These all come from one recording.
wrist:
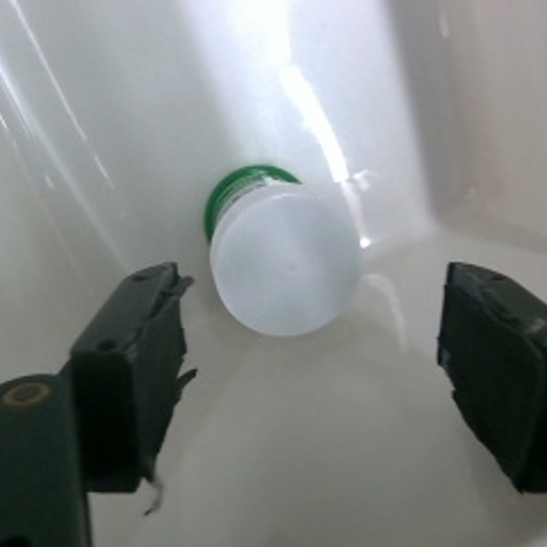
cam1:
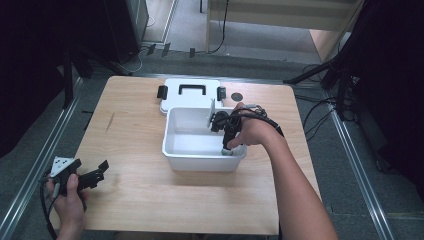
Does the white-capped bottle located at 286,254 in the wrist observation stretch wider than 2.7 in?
No.
